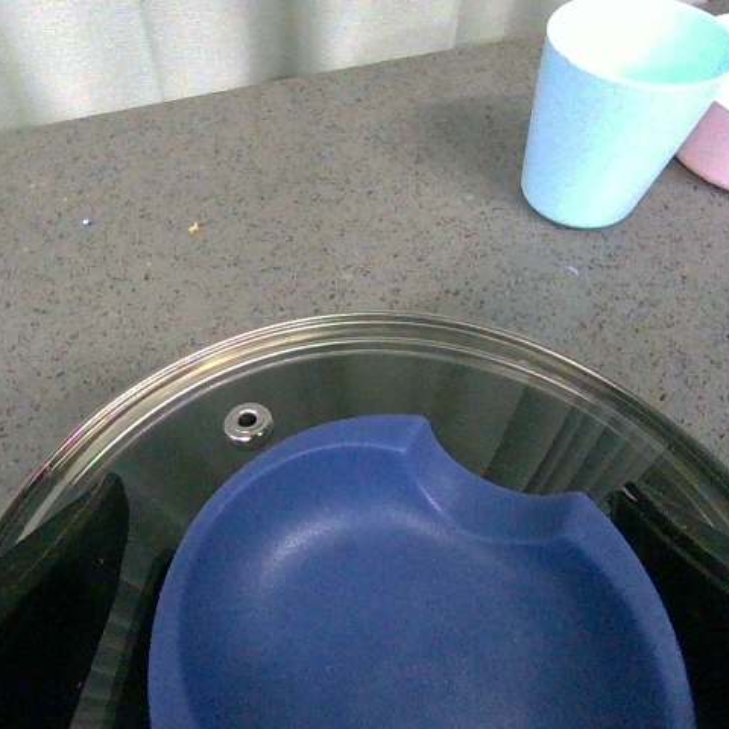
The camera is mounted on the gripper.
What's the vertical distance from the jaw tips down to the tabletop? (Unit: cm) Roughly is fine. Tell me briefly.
The fingertips are 11 centimetres off the tabletop.

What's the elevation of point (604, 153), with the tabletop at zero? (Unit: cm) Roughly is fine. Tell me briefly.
Point (604, 153) is 5 centimetres above the tabletop.

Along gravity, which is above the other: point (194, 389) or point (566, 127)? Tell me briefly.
Of point (194, 389) and point (566, 127), point (194, 389) is higher.

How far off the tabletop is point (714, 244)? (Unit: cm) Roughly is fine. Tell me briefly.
Measured up from the tabletop, point (714, 244) is at 0 centimetres.

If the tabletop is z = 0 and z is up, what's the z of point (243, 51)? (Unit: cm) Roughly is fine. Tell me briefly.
Relative to the tabletop, the height of point (243, 51) is 2 centimetres.

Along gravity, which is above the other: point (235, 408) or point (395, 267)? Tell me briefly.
The one that's higher is point (235, 408).

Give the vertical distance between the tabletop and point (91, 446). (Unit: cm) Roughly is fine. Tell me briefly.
Relative to the tabletop, the height of point (91, 446) is 9 centimetres.

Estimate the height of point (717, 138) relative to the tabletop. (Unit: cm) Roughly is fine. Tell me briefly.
Measured up from the tabletop, point (717, 138) is at 3 centimetres.

